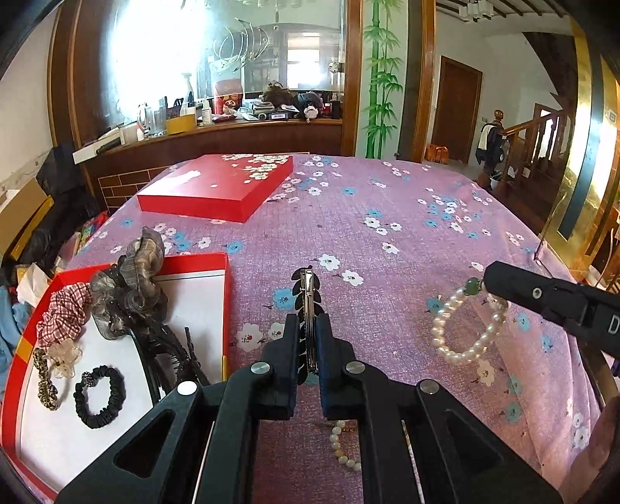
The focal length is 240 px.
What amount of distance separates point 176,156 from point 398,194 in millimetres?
714

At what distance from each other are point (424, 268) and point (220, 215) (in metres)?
0.284

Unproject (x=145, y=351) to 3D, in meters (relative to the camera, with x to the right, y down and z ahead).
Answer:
(-0.114, 0.064, 0.128)

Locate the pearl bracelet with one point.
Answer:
[463, 326]

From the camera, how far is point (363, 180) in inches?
18.52

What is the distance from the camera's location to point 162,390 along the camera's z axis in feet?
0.436

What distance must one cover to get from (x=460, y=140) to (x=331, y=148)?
176.87 inches

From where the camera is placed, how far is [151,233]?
180 mm

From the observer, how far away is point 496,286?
101 mm

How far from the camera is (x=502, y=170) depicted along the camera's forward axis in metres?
2.148

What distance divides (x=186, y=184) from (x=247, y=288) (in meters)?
0.255

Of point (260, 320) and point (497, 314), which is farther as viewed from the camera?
point (260, 320)

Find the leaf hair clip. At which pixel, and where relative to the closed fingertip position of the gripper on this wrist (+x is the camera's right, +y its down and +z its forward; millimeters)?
(308, 306), offset (0, -10, -6)

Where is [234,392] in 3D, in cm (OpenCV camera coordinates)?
(-2.3, 4.2, 6.4)

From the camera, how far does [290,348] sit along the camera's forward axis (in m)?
0.091

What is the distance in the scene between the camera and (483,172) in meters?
2.250

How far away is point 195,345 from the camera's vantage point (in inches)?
6.71

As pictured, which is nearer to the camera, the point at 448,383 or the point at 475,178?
the point at 448,383

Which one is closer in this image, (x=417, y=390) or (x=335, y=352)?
(x=417, y=390)
